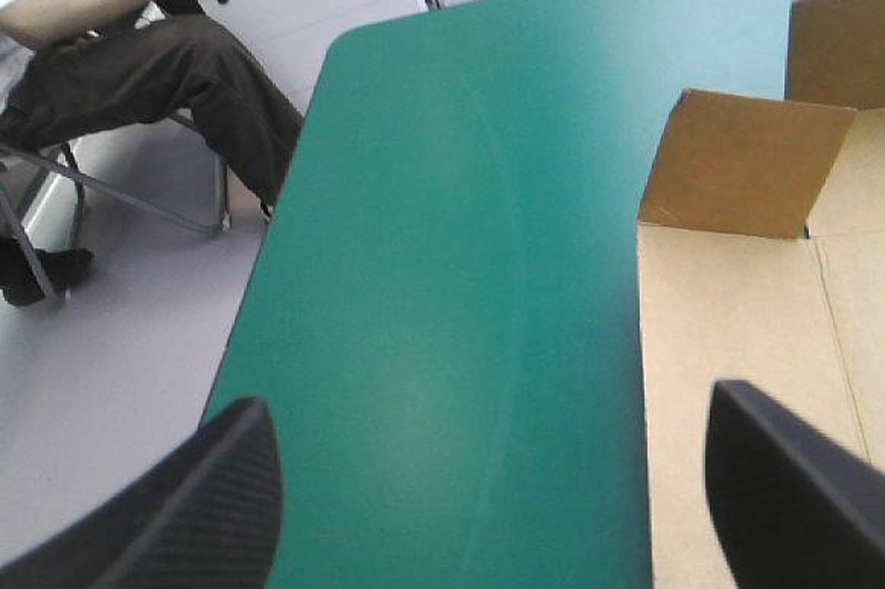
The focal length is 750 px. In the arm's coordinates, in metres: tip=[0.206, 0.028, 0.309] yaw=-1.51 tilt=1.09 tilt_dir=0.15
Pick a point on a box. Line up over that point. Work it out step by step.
Box: at (808, 226)
Going straight down, the gripper lands: below the image
Offset right in the image ≈ 0.146 m
Offset up in the image ≈ 0.231 m
Image right, in the arm's axes = (cos(yaw), sin(yaw)) = (cos(-1.51), sin(-1.51)) = (0.061, -0.998)
Image up, in the arm's axes = (-sin(yaw), cos(yaw)) = (0.998, 0.061)
Move = offset right · image right + offset up · image up = 0.146 · (0.061, -0.998) + 0.231 · (0.998, 0.061) = (0.239, -0.132) m
Target = tip + move = (0.206, 0.028) + (0.239, -0.132) = (0.445, -0.104) m
Distance to move = √(0.239² + (-0.132)²) = 0.273 m
Already lined up (within 0.02 m)? 0.273 ≥ 0.02, so no
